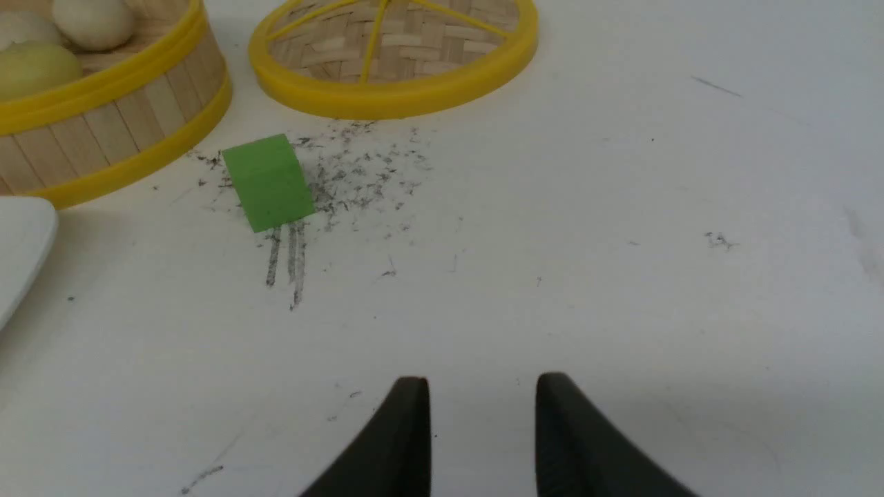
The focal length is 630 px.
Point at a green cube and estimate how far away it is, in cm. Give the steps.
Location: (271, 187)
Edge pixels: (253, 142), (285, 223)
Size in pixels = sqrt((285 - 253)^2 + (223 - 142)^2) = 87 px
True size ≈ 4.7 cm
Distance = focal length * true size / size in pixels = 630 * 4.7 / 87 = 34.0 cm
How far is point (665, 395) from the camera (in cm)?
25.1
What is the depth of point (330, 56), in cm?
44.2
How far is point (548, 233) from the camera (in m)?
0.328
